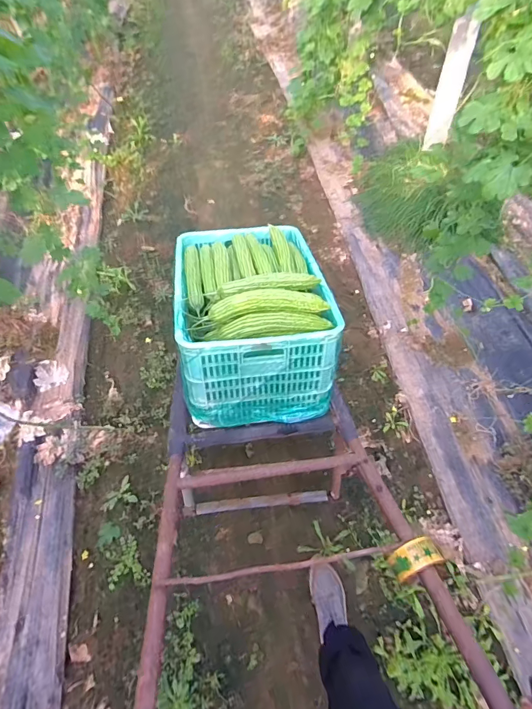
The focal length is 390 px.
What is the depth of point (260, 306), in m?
0.919
